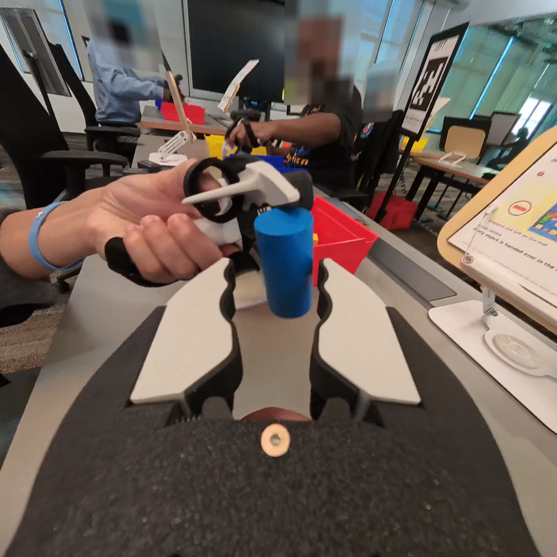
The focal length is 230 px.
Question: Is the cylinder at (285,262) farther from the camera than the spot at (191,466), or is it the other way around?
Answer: cylinder at (285,262)

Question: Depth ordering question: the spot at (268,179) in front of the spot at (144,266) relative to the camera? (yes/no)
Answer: Yes.

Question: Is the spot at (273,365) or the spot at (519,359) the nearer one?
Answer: spot at (273,365)

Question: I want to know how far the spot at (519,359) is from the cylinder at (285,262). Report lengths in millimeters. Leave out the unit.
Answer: 457

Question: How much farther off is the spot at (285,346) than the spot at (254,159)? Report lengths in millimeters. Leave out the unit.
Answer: 171

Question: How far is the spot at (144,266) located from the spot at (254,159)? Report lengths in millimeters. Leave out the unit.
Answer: 112

